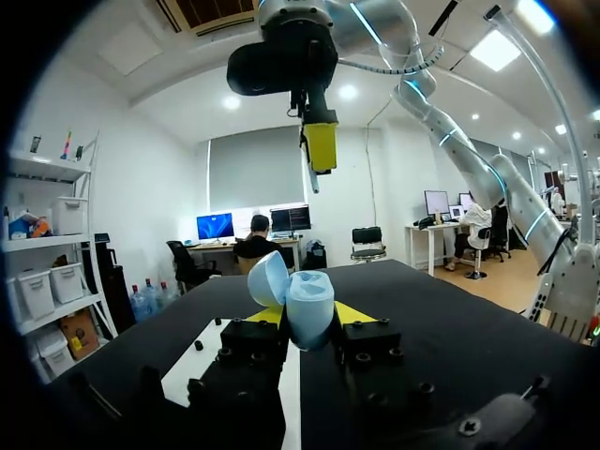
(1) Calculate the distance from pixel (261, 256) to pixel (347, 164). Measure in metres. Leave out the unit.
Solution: 1.91
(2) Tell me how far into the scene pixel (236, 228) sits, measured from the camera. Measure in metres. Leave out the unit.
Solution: 2.85
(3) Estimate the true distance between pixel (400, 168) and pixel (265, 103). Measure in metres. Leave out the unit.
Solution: 2.06
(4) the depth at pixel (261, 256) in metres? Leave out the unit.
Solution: 1.64
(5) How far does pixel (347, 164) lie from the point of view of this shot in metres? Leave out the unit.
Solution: 2.78
